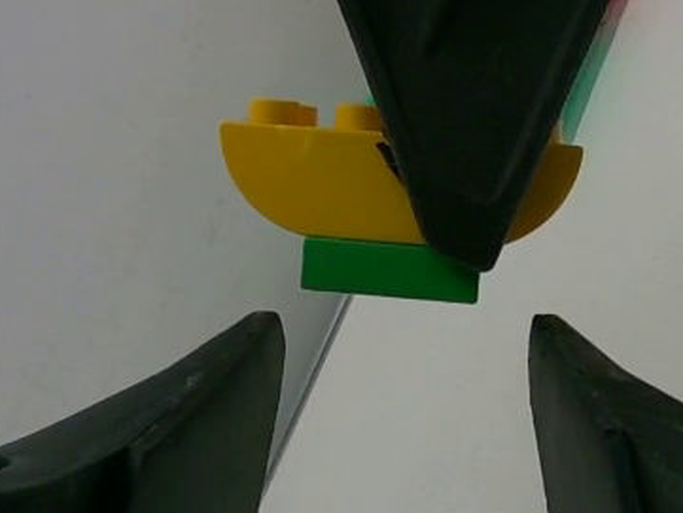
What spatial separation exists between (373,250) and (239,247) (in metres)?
0.575

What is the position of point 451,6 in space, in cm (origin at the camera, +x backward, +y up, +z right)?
(-10.7, 3.7, 1.6)

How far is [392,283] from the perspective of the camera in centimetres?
13.1

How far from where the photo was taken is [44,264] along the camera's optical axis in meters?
0.627

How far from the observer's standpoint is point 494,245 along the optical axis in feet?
0.387

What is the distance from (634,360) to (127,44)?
48.8 cm

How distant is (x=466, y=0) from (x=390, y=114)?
0.020 m

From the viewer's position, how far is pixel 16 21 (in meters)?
0.610

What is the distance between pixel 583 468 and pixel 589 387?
1.1 cm

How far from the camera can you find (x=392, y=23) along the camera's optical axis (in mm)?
111

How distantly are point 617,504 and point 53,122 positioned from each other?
2.044ft

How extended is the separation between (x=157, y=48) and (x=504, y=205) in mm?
599

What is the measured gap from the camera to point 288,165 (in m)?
0.127

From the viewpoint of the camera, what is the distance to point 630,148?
45.8 centimetres

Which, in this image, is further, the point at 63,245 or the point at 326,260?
the point at 63,245

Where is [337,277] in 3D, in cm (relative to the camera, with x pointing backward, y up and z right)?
(-13.3, -0.4, 0.0)

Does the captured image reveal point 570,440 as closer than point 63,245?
Yes

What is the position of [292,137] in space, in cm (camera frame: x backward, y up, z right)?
(-12.5, 2.0, -0.8)

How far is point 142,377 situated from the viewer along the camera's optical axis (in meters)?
0.663

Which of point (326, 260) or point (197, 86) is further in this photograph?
point (197, 86)

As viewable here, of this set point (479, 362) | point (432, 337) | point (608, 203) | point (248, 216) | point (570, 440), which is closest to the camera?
point (570, 440)

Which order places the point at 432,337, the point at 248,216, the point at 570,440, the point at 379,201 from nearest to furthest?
the point at 570,440
the point at 379,201
the point at 432,337
the point at 248,216

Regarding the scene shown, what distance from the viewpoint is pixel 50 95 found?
0.623 m
